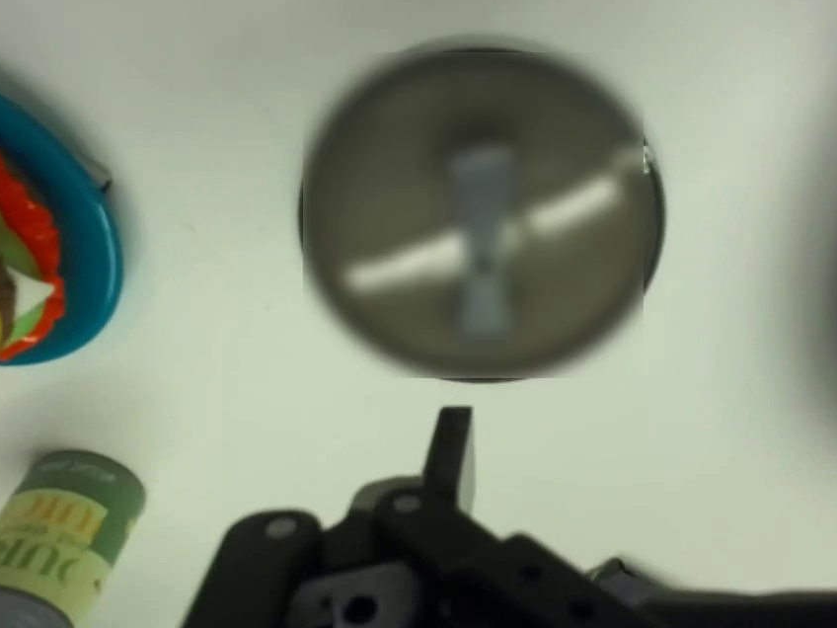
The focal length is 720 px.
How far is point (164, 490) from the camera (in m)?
0.294
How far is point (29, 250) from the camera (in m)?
0.203
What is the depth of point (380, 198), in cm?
22.3
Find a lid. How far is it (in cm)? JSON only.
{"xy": [485, 191], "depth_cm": 22.3}
